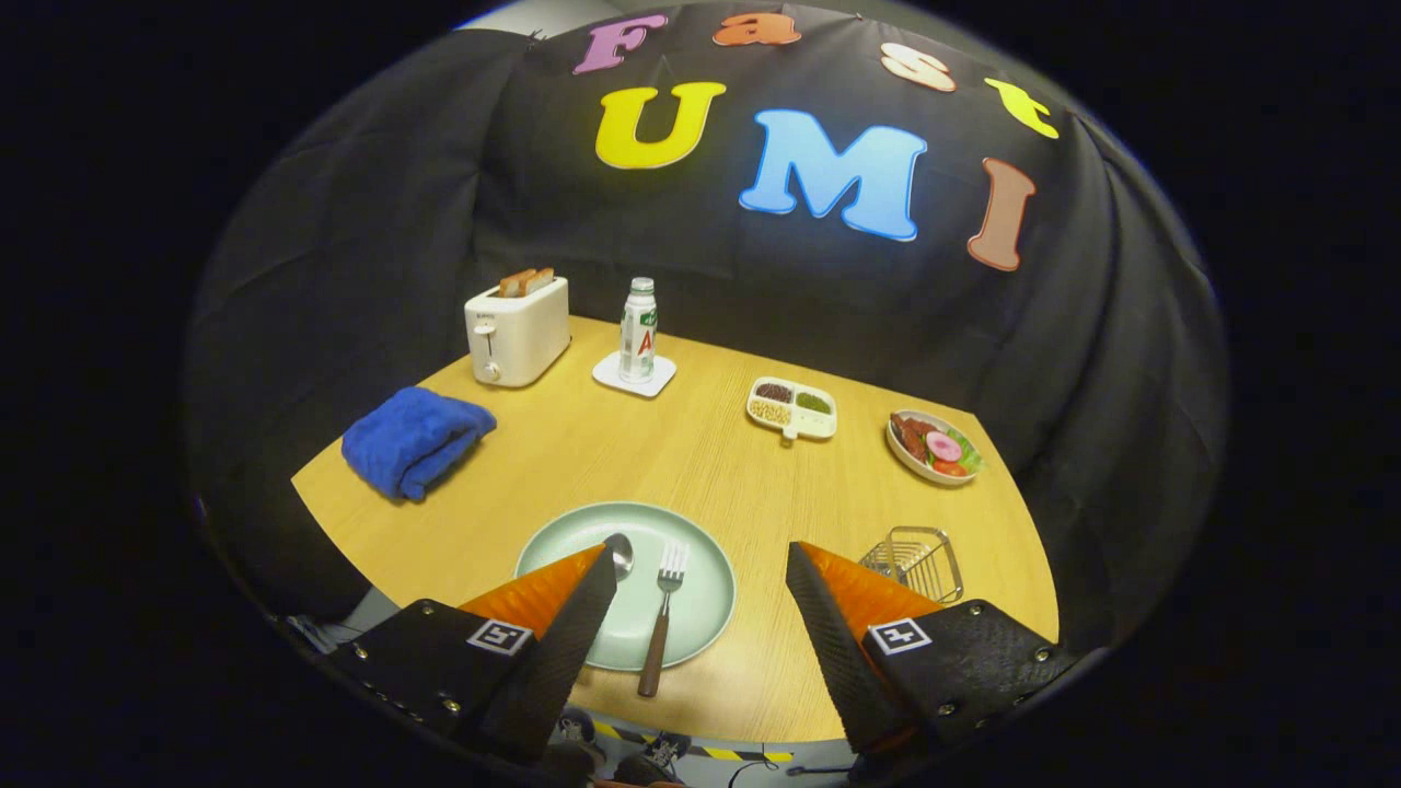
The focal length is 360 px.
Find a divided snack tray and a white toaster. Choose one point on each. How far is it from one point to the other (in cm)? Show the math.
Divided snack tray: pixel (775, 408), depth: about 49.4 cm
White toaster: pixel (498, 335), depth: about 40.4 cm
Offset in the image plane: about 38.3 cm
Depth offset = 49.4 - 40.4 = 9.0 cm
Straight-line distance = sqrt(offset in the image plane^2 + depth offset^2) = sqrt(38.3^2 + 9.0^2) = 39.3 cm
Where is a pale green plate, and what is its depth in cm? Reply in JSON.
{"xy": [703, 603], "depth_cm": 23.8}
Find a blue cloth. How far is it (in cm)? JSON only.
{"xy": [430, 428], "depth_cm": 25.4}
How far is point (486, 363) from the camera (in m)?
0.430
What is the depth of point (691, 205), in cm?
54.5
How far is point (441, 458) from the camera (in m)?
0.274
